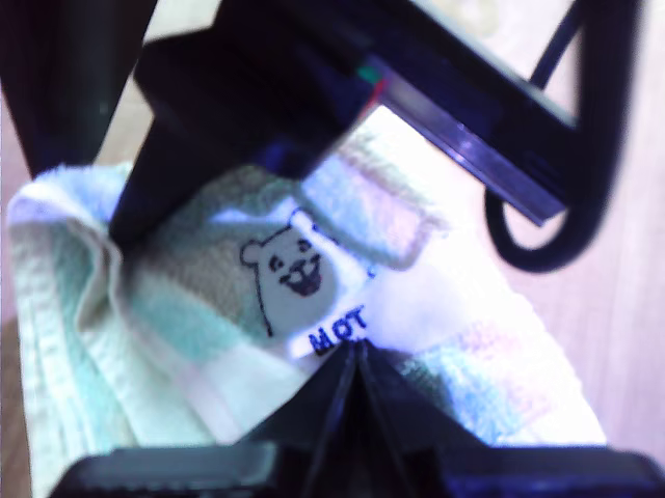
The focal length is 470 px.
(1) Compare point (127, 163) with point (321, 374): which one is closer to the camera?
Solution: Point (321, 374)
(2) How far into the scene is point (560, 338), counting from the camera? I need it in centimeters. No need to be exact. Spell it out.
Solution: Fifteen centimetres
(3) distance from camera to point (36, 168)? I need it in centimeters. No need to be exact. Spell it out.
Solution: Thirteen centimetres
(4) Let me know the depth of point (367, 340). I need it in centimeters. No need to be exact. Spell it out.
Solution: Thirteen centimetres
